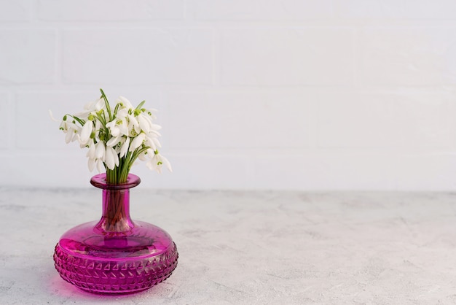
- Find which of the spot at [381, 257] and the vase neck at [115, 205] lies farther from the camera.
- The spot at [381, 257].
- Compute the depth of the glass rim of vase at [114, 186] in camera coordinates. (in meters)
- Around 0.752m.
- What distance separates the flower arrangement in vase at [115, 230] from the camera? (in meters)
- Around 0.753m.
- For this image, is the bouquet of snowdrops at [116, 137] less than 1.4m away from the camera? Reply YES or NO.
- YES.
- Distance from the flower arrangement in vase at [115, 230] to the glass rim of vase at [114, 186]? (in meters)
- Around 0.039m.
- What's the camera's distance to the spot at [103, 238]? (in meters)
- Around 0.744m.
